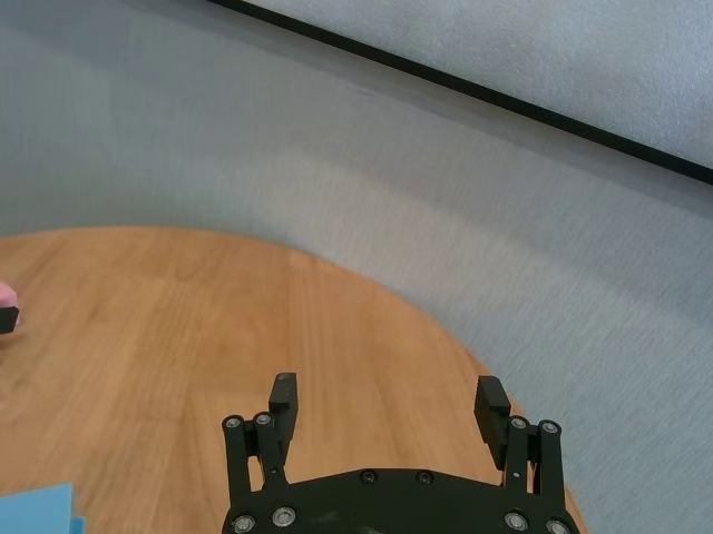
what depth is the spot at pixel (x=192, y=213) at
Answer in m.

The picture puts the spot at pixel (x=192, y=213) at a depth of 0.606 m.

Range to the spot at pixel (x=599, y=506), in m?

From the viewpoint of this photo, the spot at pixel (x=599, y=506) is 0.557 m away.

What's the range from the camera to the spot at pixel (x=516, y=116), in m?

The estimated depth of the spot at pixel (x=516, y=116) from the camera is 0.414 m.

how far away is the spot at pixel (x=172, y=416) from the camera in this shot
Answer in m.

The distance between the lens and the spot at pixel (x=172, y=416) is 0.311 m.

